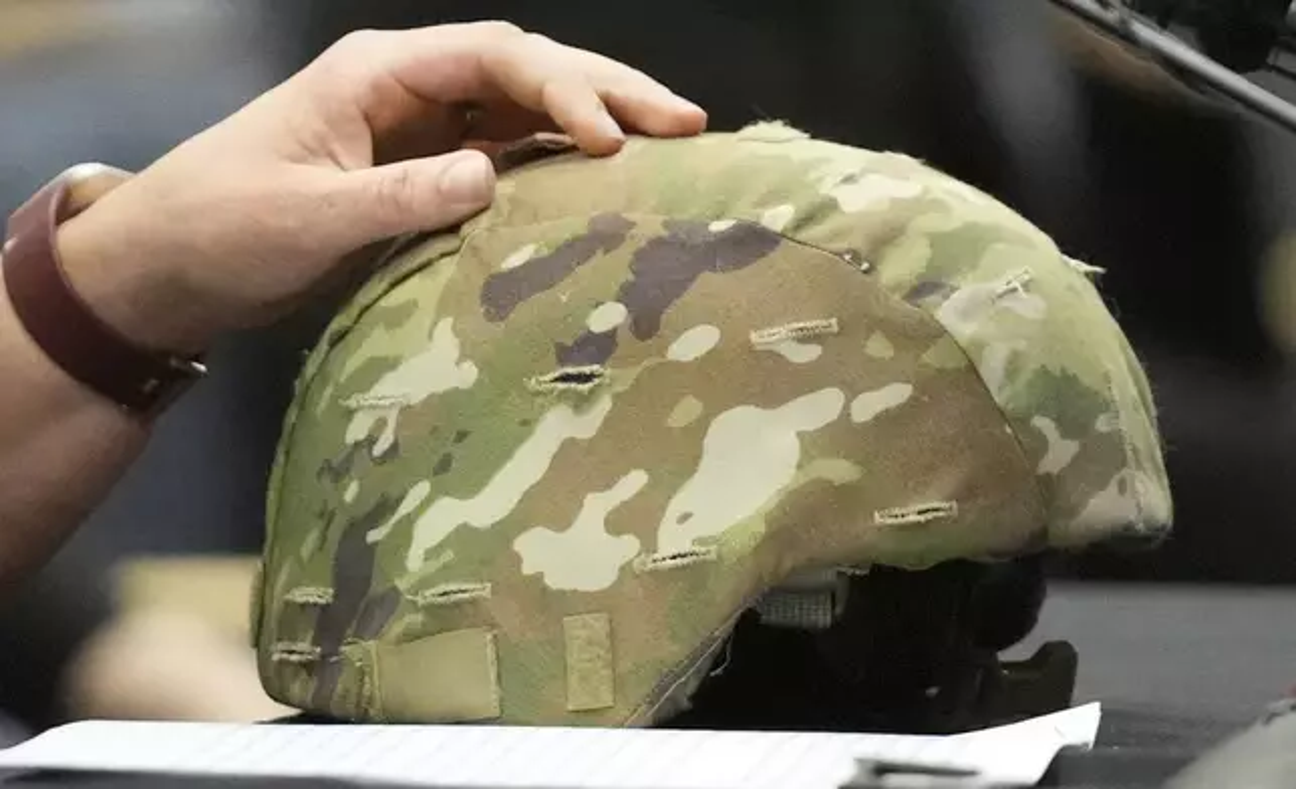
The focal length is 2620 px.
which farther the military helmet vs point (1236, 453):
point (1236, 453)
which farther point (236, 220) vs point (1284, 574):
point (1284, 574)
point (300, 149) observed depth:
87.5 cm
